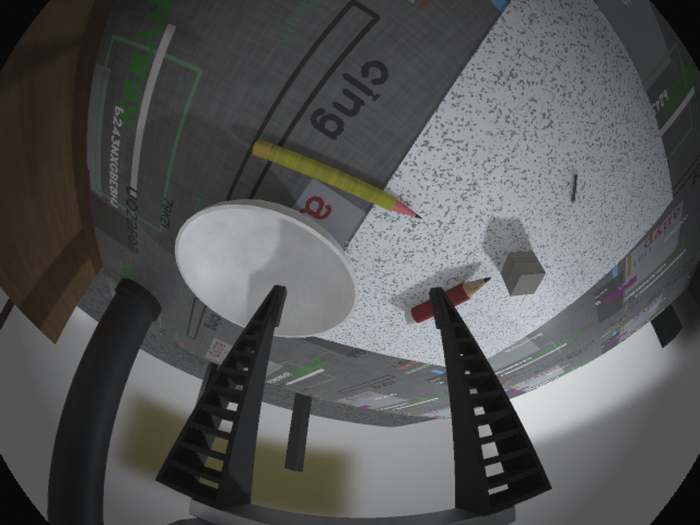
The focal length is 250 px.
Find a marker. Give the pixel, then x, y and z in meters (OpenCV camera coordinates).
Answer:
(455, 295), at (0.100, 0.032, 0.220)

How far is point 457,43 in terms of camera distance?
0.299 ft

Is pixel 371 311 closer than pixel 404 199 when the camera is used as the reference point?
No

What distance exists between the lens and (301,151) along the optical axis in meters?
0.15

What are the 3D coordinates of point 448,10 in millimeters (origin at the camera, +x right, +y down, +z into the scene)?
(54, -138, 77)

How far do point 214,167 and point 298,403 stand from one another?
8.512ft

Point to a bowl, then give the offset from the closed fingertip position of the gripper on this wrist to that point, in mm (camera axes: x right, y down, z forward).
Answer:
[264, 258], offset (-81, -16, 105)

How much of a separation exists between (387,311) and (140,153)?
0.29 metres

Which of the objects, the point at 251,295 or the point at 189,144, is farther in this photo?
the point at 251,295

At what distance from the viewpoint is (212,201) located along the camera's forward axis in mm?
179

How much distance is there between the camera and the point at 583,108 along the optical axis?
3.72 inches

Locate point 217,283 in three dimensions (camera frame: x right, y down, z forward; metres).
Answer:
(-0.129, 0.021, 0.217)

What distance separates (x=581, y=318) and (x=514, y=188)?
32.9 centimetres

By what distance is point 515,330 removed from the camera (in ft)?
0.97

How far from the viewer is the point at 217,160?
153 mm

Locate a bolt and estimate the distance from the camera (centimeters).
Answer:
(574,188), 13.7 centimeters

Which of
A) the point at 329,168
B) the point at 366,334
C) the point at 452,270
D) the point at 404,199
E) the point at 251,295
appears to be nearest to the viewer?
the point at 329,168

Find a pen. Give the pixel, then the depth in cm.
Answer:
[330,176], 15.0 cm

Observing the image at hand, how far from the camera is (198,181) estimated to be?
0.17m

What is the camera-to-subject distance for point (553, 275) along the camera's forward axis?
21.1 cm

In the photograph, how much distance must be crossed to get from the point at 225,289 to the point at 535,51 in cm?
31.7

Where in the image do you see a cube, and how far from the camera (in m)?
[522, 272], 0.176 m
